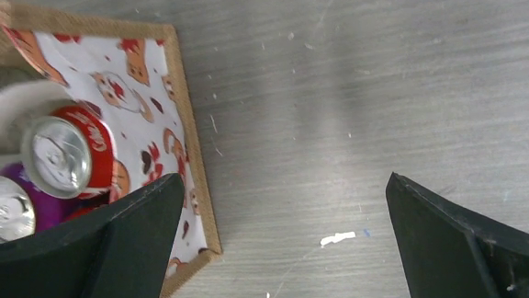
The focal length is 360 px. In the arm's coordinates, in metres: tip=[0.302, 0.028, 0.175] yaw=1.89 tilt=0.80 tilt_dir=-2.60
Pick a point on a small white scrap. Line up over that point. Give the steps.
Small white scrap: at (333, 239)
Spot straight below the gripper: (329, 141)
Error right in the picture ≈ 0.003 m
Error up in the picture ≈ -0.087 m
Picture right, in the arm's axes = (cos(yaw), sin(yaw)) = (cos(1.89), sin(1.89)) = (-0.314, 0.949)
Picture up, in the arm's axes = (-sin(yaw), cos(yaw)) = (-0.949, -0.314)
Move = error right × picture right + error up × picture up = 0.003 × (-0.314, 0.949) + (-0.087) × (-0.949, -0.314) = (0.082, 0.030) m
New position = tip + move = (0.302, 0.028) + (0.082, 0.030) = (0.384, 0.058) m
Distance to move = √(0.082² + 0.030²) = 0.087 m
Lined up to begin with (within 0.02 m)? 0.087 ≥ 0.02, so no
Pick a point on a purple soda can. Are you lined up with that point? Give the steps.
Purple soda can: at (29, 212)
Spot straight below the gripper: (329, 141)
Error right in the picture ≈ -0.191 m
Error up in the picture ≈ -0.040 m
Picture right, in the arm's axes = (cos(yaw), sin(yaw)) = (cos(1.89), sin(1.89)) = (-0.314, 0.949)
Picture up, in the arm's axes = (-sin(yaw), cos(yaw)) = (-0.949, -0.314)
Move = error right × picture right + error up × picture up = -0.191 × (-0.314, 0.949) + (-0.040) × (-0.949, -0.314) = (0.098, -0.169) m
New position = tip + move = (0.302, 0.028) + (0.098, -0.169) = (0.400, -0.141) m
Distance to move = √(0.098² + (-0.169)²) = 0.195 m
Lined up (within 0.02 m)? 0.195 ≥ 0.02, so no
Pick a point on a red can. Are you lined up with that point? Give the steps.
Red can: at (68, 156)
Spot straight below the gripper: (329, 141)
Error right in the picture ≈ -0.155 m
Error up in the picture ≈ 0.000 m
Picture right, in the arm's axes = (cos(yaw), sin(yaw)) = (cos(1.89), sin(1.89)) = (-0.314, 0.949)
Picture up, in the arm's axes = (-sin(yaw), cos(yaw)) = (-0.949, -0.314)
Move = error right × picture right + error up × picture up = -0.155 × (-0.314, 0.949) + 0.000 × (-0.949, -0.314) = (0.049, -0.147) m
New position = tip + move = (0.302, 0.028) + (0.049, -0.147) = (0.351, -0.119) m
Distance to move = √(0.049² + (-0.147)²) = 0.155 m
Lined up (within 0.02 m)? 0.155 ≥ 0.02, so no
